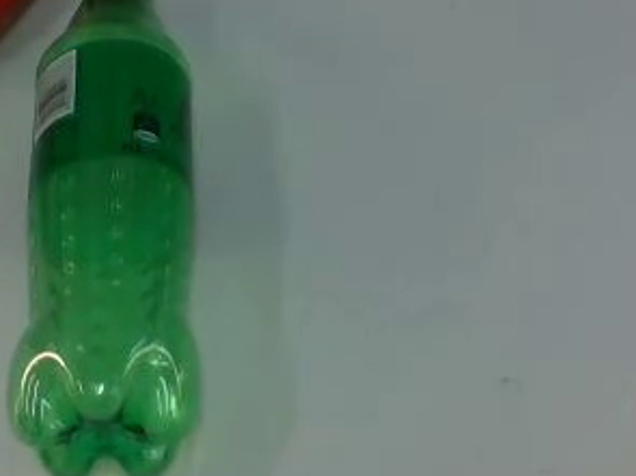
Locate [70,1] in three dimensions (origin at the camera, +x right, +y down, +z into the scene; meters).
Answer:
(-0.112, -0.108, 0.586)

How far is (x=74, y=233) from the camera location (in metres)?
0.43

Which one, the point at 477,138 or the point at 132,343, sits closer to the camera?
the point at 132,343

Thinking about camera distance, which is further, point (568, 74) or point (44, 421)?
point (568, 74)

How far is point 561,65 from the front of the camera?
573mm

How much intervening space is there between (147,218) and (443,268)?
0.405 ft

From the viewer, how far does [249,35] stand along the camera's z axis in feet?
1.89

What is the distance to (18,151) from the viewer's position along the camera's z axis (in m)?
0.53

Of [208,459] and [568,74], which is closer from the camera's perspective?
[208,459]

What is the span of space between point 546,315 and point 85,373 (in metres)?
0.18

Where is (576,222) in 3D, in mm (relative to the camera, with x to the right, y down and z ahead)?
(99, -6, 517)

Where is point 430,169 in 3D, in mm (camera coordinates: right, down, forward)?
(45, -28, 532)

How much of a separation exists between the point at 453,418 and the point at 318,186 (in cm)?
11.5

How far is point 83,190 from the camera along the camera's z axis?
0.44 m

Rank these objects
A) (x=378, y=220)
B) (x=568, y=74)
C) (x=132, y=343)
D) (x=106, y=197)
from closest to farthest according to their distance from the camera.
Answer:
1. (x=132, y=343)
2. (x=106, y=197)
3. (x=378, y=220)
4. (x=568, y=74)

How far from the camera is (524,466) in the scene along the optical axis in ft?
1.47

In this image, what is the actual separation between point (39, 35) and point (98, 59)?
0.348 ft

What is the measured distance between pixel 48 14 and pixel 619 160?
254 mm

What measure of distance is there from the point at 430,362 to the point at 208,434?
8.4cm

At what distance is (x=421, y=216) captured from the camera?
0.52 m

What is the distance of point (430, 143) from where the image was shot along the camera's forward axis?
1.775 ft

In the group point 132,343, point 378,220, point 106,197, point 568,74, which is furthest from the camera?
point 568,74

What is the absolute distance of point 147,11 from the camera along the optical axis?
1.712ft
